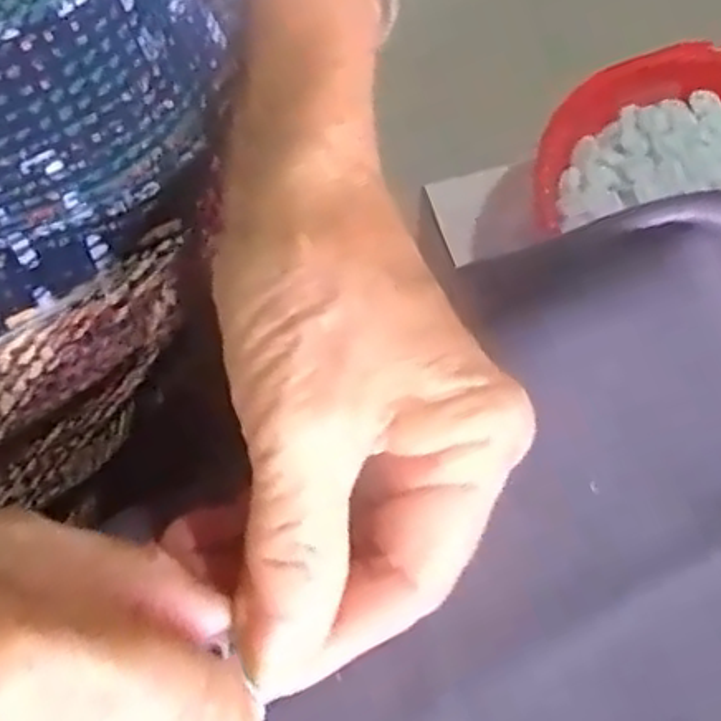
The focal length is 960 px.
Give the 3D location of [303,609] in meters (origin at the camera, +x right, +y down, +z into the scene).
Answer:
(-0.011, 0.050, 0.210)

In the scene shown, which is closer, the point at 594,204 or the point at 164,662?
the point at 164,662

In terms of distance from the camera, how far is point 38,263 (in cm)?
24.1

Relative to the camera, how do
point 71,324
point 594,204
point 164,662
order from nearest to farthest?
point 164,662 → point 71,324 → point 594,204

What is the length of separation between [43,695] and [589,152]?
1.713 ft

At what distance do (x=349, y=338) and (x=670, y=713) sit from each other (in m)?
0.122

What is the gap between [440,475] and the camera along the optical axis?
0.718ft

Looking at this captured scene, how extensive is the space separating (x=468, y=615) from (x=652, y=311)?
0.345 feet

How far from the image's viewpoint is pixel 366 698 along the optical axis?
24.5cm

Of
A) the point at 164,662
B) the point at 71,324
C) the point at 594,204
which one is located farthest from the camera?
the point at 594,204

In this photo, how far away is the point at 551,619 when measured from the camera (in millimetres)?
252

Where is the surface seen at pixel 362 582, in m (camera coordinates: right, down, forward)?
(0.001, 0.047, 0.220)

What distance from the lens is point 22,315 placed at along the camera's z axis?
0.245m

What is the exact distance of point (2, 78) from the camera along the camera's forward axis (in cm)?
19.2

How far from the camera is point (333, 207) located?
0.214m

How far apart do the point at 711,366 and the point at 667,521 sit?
49mm

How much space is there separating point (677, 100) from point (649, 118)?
0.119ft

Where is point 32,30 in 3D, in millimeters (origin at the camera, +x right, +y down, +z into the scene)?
(-65, -66, 187)

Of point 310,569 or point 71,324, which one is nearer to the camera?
point 310,569

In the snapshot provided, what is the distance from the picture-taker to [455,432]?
8.49 inches

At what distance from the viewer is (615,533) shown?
0.261 m
